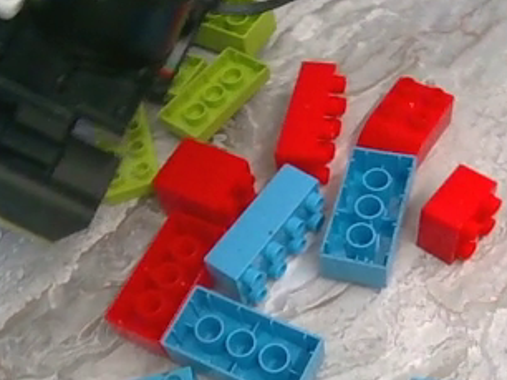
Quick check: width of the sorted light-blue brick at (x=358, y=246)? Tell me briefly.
Looks like 3.2 cm.

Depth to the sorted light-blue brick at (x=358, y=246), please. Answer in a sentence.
The sorted light-blue brick at (x=358, y=246) sits about 29.3 cm away.

